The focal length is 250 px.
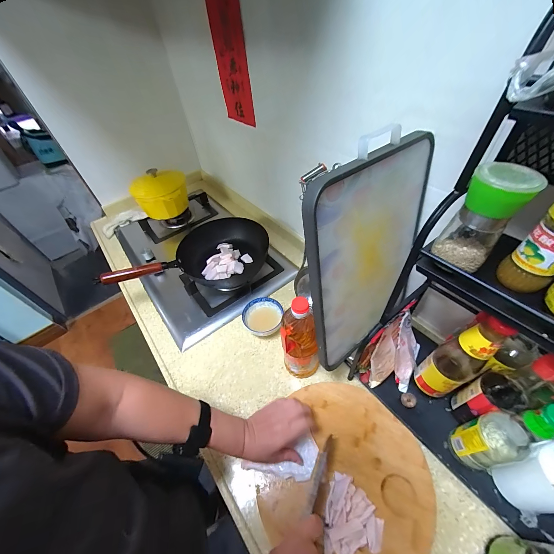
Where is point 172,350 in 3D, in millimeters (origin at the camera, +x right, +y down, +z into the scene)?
(-287, 204, 684)

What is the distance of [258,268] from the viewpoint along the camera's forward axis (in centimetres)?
73.0

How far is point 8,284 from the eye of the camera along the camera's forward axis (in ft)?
4.554

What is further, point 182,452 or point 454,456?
point 454,456

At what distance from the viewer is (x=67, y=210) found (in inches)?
75.90

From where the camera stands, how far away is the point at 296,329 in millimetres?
470

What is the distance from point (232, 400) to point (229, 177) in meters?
1.073

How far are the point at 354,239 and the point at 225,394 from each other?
47.2 centimetres

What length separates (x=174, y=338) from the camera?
715mm

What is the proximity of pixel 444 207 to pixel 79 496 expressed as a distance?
503 millimetres

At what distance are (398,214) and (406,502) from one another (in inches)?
19.70

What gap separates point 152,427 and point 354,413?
15.63 inches

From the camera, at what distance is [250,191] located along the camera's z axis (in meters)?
1.387

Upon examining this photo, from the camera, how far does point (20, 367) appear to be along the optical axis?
248mm

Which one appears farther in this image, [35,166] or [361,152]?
[35,166]

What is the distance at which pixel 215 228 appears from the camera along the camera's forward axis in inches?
32.17

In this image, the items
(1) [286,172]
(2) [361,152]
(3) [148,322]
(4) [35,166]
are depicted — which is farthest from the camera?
(4) [35,166]

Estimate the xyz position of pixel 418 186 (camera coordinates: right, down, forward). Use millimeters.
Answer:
(244, -156, 437)

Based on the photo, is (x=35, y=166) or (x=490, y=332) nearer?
(x=490, y=332)

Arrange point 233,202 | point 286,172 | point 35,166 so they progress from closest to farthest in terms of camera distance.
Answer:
point 233,202
point 286,172
point 35,166

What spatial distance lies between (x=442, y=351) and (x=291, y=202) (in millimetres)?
1113

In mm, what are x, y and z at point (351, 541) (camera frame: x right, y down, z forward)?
(119, 423, 391)

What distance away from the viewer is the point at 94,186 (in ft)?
3.512
